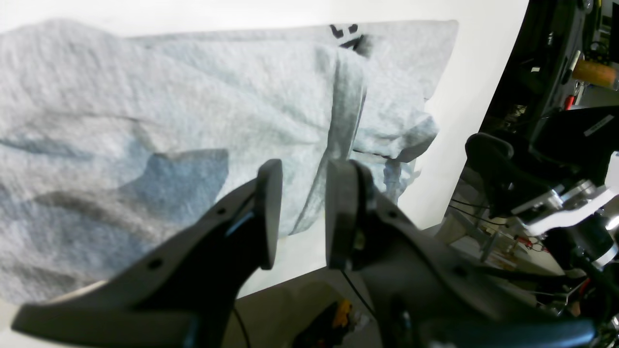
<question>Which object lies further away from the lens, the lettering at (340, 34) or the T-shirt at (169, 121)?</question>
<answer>The lettering</answer>
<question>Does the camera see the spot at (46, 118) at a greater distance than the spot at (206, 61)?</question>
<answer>No</answer>
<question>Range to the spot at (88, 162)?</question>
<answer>152 mm</answer>
